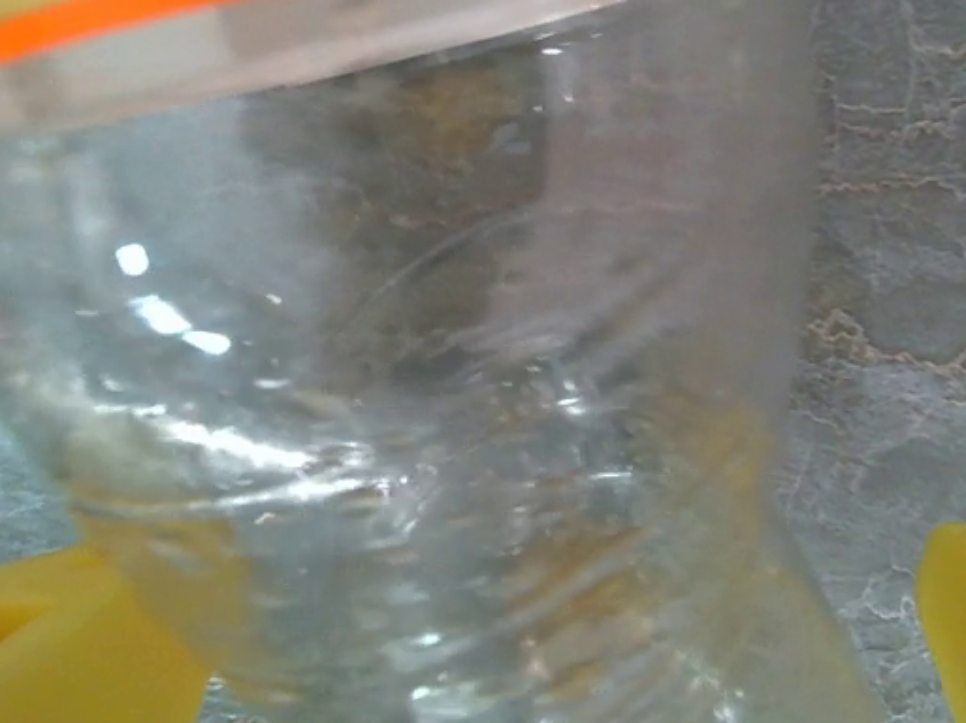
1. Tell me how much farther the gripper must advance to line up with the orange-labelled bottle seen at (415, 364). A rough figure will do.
14 millimetres
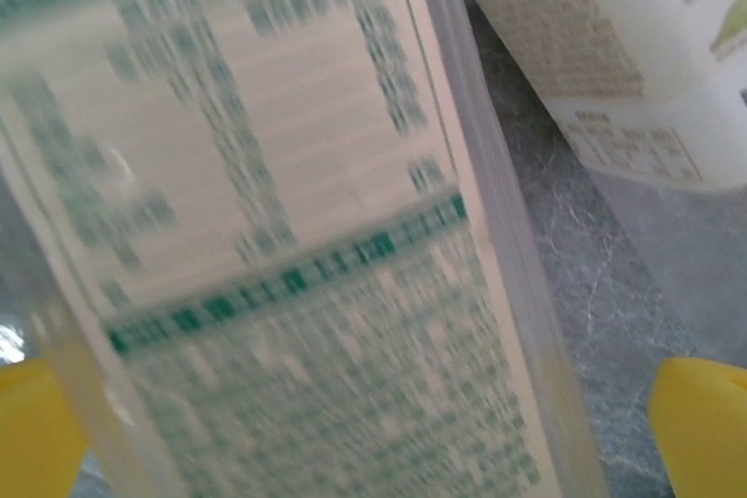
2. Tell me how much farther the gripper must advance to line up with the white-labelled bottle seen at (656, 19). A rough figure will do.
10 millimetres
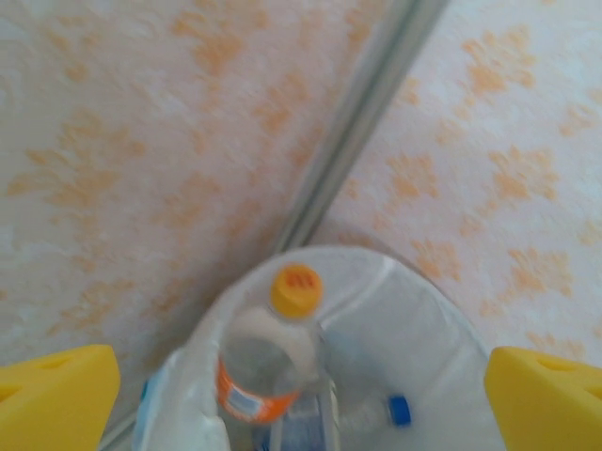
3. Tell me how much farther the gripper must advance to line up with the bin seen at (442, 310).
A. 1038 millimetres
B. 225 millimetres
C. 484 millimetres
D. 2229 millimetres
B
